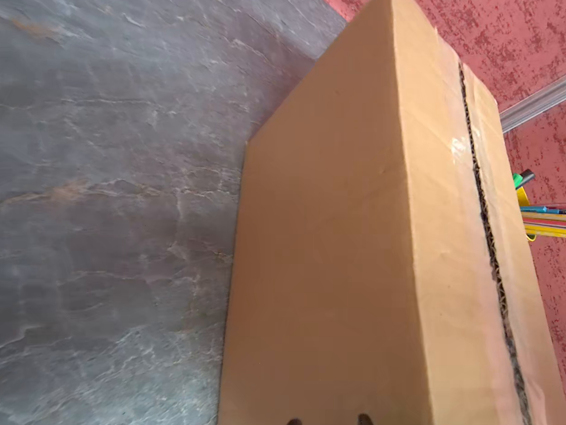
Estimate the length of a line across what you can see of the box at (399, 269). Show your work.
Physical span ≈ 19.6 cm
Edge pixels: (229, 309), (526, 240)
Apparent span = √((526 − 229)² + (309 − 240)²) = 305 px
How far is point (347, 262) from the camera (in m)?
0.132
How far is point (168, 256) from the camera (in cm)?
20.7
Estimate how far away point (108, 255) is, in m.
0.185
